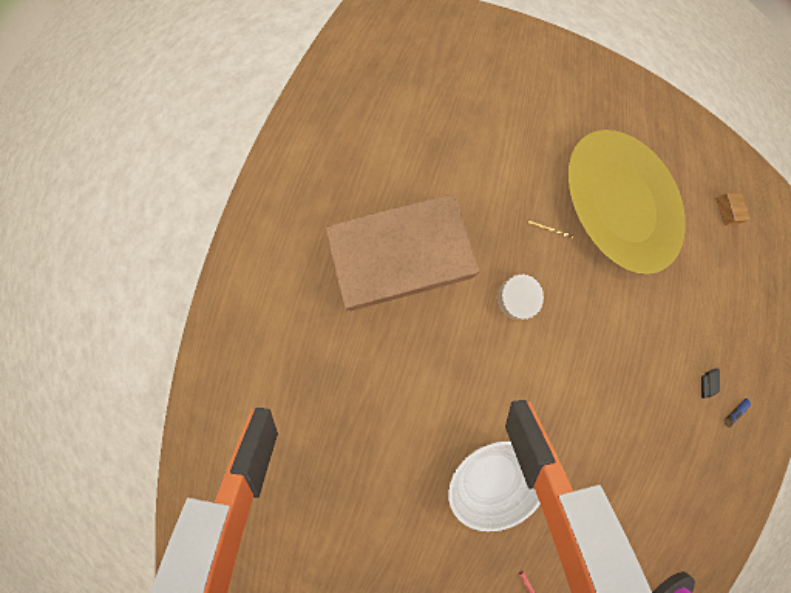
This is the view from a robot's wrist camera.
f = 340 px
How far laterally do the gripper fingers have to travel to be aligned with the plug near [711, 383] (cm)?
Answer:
right: 36.5 centimetres
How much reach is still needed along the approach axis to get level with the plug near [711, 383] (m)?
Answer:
0.075 metres
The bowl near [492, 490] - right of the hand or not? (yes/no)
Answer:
yes
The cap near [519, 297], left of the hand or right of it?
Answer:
right
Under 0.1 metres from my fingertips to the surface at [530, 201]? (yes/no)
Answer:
no
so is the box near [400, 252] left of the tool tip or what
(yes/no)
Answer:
no
